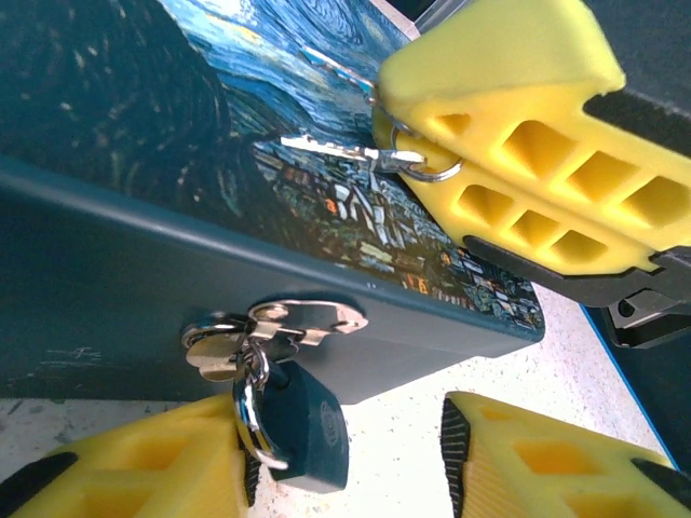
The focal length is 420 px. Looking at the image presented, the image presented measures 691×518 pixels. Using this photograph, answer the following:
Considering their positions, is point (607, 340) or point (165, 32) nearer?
point (165, 32)

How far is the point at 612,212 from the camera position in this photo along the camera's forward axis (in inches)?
3.02

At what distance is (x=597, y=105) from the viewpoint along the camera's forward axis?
63mm

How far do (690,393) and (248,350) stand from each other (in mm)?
609

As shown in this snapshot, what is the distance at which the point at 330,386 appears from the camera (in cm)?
12.6

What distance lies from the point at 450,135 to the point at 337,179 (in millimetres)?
22

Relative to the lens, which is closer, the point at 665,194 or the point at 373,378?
the point at 665,194

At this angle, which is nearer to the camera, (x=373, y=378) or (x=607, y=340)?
(x=373, y=378)

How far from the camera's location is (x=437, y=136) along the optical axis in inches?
3.06

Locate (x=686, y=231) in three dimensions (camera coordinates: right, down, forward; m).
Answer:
(0.061, -0.005, 0.074)

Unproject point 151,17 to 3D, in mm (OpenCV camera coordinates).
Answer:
(-29, -37, 63)

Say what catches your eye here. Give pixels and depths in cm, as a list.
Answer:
- key (325, 147): 7.7 cm
- teal padlock (310, 420): 7.8 cm

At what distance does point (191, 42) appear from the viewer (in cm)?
6.7

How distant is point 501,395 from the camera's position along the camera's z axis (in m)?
0.245

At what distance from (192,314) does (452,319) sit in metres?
0.050

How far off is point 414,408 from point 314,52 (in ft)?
0.482

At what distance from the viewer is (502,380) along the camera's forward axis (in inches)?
10.09

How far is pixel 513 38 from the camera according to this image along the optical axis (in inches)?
2.71
